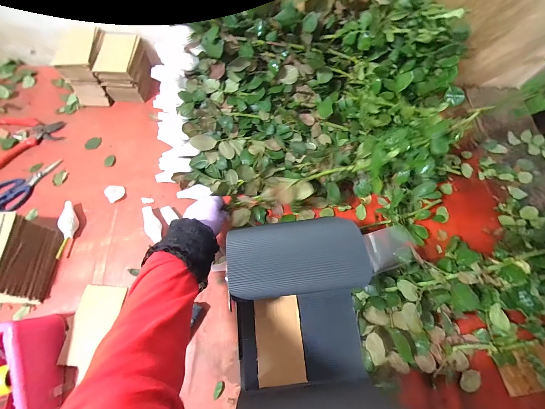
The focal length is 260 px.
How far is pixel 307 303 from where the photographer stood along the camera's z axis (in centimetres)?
47.2

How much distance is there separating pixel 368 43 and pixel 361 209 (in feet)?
1.177

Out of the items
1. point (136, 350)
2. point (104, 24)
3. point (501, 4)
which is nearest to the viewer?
point (136, 350)

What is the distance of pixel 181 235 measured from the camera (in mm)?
383

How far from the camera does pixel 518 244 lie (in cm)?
55.0

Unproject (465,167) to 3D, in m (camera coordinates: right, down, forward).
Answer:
(0.500, -0.097, 0.668)

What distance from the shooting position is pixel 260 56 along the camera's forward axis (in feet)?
1.870

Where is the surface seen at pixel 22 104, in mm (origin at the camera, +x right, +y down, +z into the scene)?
(-659, -263, 681)

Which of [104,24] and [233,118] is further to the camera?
[104,24]

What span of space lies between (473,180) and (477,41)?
0.365 m

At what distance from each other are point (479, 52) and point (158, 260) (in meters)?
0.936

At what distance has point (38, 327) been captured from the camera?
1.452ft

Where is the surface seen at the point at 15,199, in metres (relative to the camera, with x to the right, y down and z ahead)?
(-0.567, -0.010, 0.569)

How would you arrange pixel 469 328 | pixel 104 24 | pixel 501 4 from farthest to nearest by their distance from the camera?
pixel 104 24 > pixel 501 4 > pixel 469 328

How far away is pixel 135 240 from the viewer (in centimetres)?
57.0

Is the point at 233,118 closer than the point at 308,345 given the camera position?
No

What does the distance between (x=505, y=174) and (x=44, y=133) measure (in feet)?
3.878

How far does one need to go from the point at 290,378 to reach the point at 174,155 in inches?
19.60

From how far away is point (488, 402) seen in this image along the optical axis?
0.481 m

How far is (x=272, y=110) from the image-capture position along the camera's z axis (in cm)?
59.6

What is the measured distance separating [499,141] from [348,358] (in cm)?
72.6

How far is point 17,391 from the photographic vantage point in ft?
1.294

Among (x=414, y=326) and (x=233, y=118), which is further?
(x=233, y=118)
